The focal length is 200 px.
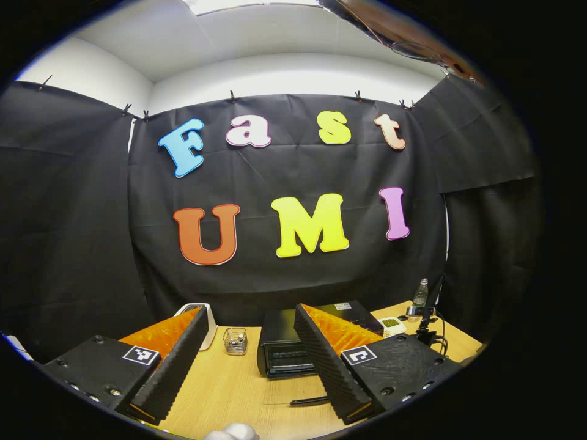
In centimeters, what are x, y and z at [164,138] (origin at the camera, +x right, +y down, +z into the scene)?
(-62.4, -48.2, 74.2)

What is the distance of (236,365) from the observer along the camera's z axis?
1.407 ft

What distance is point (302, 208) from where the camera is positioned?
2.689 ft

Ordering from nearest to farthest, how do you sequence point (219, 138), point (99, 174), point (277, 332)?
1. point (277, 332)
2. point (99, 174)
3. point (219, 138)

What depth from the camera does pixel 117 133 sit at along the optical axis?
558mm

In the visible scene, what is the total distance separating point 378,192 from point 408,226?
0.840 feet

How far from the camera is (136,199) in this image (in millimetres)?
670

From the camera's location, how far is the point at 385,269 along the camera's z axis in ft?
2.80

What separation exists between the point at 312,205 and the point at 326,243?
0.20 meters

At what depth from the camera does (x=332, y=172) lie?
33.83 inches

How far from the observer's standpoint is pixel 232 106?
2.698 ft

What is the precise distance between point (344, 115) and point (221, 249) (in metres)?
0.98

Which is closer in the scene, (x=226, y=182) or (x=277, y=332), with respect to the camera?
(x=277, y=332)

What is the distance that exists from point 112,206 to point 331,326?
899 mm

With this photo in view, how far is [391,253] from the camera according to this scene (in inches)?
33.77

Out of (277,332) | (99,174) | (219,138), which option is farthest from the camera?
(219,138)

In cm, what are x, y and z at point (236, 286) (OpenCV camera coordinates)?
(-22.7, 31.6, 74.6)

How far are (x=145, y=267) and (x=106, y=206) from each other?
373 millimetres

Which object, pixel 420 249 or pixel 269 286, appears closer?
pixel 269 286

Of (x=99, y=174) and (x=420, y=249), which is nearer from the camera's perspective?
(x=99, y=174)

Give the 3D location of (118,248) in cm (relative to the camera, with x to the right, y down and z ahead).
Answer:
(-71.0, 13.4, 55.4)

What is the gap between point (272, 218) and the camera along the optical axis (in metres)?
0.80

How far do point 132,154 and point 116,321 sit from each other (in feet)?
3.01
